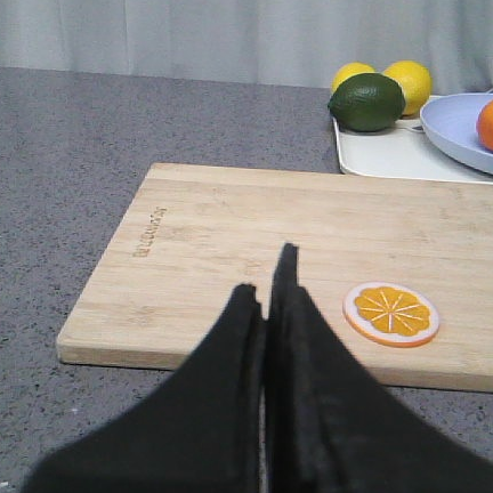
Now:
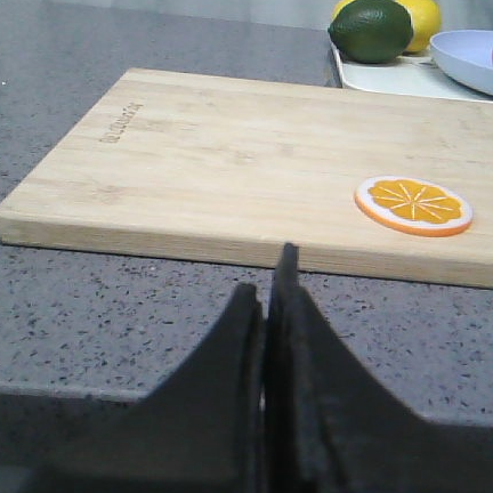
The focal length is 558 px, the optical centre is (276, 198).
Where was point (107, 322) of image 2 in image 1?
hidden
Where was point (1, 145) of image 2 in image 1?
[52, 255]
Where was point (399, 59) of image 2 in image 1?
[395, 125]
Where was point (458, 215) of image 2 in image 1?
[426, 324]
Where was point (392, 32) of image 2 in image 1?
[385, 106]
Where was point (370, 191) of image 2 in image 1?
[356, 301]
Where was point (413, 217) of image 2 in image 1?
[389, 329]
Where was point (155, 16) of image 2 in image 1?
[172, 83]
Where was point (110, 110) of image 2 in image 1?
[139, 217]
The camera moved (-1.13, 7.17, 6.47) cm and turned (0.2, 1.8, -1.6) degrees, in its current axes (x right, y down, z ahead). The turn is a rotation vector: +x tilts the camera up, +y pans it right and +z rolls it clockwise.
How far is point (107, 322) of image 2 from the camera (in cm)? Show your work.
In image 1: hidden, so can't triangulate
Depth ≈ 21.5 cm
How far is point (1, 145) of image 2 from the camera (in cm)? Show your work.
In image 1: (52, 255)
Lens distortion: small
With the camera's turn undone = (52, 255) rotated by (-0.2, -1.8, 1.6) degrees = (30, 251)
Shift in y = 251 - 145 = 106 px
Pixels from centre = 251 - 198 = 53 px
Depth = (focal length · move down - pixels from centre · move ahead) / shift = (558 · 7.17 - 53 · 6.47) / 106 = (4000.86 - 342.91) / 106 = 3657.95 / 106 = 34.5 cm
